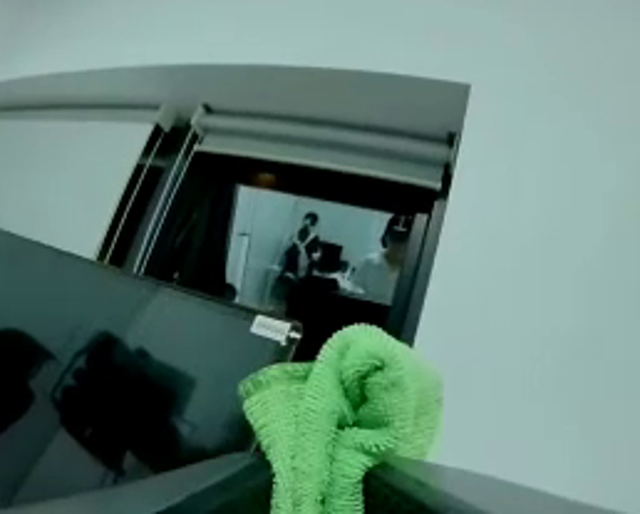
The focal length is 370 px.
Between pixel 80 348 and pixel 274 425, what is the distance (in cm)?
21.2

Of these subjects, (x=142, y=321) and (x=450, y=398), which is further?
(x=450, y=398)

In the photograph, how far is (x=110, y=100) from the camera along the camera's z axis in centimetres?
113.2

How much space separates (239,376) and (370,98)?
775 mm

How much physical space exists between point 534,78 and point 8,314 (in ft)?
3.02

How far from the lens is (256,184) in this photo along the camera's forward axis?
1106 mm

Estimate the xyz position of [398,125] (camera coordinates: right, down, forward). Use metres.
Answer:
(0.187, -0.318, 0.873)

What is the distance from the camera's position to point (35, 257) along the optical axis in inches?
12.74

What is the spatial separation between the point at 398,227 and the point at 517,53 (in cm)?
49.8

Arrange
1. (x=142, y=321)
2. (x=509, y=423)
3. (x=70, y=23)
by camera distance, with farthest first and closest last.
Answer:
(x=70, y=23) → (x=509, y=423) → (x=142, y=321)

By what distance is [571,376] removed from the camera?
1.611 feet

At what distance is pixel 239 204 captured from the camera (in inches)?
43.38

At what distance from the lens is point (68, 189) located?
105.9 centimetres

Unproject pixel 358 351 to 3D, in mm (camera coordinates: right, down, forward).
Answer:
(10, 25, 97)

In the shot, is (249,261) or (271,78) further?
(249,261)

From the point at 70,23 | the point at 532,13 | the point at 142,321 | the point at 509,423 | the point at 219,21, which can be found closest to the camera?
the point at 142,321

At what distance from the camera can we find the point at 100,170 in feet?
3.45

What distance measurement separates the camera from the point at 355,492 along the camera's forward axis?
0.09 metres

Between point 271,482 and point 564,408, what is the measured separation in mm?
568

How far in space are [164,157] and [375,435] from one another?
45.99 inches

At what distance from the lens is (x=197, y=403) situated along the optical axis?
18.8cm

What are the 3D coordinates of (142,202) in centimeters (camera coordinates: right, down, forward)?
(-52.8, -16.5, 106.1)

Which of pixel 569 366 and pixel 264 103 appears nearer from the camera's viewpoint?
pixel 569 366
